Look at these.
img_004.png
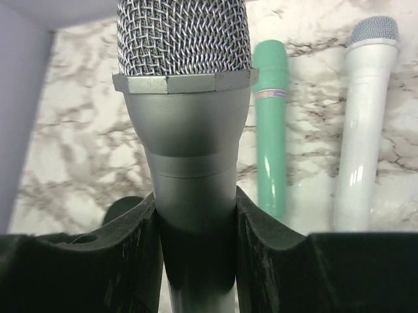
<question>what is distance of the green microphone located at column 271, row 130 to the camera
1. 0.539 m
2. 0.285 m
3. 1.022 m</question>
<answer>2</answer>
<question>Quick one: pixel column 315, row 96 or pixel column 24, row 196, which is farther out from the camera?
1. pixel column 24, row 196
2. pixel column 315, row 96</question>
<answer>1</answer>
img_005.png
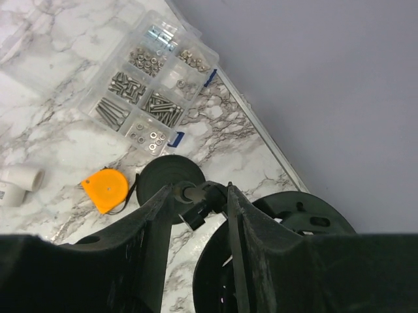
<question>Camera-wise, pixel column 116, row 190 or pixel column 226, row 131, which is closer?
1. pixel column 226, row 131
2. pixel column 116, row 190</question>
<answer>2</answer>
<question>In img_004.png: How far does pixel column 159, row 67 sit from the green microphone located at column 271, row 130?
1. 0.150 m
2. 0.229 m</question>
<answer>2</answer>
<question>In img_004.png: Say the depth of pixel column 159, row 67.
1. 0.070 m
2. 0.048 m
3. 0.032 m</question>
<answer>1</answer>
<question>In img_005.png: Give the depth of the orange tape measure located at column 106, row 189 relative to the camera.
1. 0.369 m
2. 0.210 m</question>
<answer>1</answer>
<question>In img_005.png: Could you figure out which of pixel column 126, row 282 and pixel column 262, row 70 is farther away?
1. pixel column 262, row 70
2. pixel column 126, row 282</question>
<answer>1</answer>
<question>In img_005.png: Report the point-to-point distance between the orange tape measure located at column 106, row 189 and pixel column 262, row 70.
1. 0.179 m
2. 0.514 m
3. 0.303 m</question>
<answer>3</answer>
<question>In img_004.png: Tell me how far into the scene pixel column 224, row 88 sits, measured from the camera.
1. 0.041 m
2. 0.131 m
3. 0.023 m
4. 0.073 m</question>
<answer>4</answer>
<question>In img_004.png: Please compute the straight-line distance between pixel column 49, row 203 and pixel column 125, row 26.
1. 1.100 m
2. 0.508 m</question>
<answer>2</answer>
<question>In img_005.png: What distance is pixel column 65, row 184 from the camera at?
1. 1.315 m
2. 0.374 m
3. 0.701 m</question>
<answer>2</answer>
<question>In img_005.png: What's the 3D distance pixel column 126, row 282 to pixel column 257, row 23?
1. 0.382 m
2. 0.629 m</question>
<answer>1</answer>
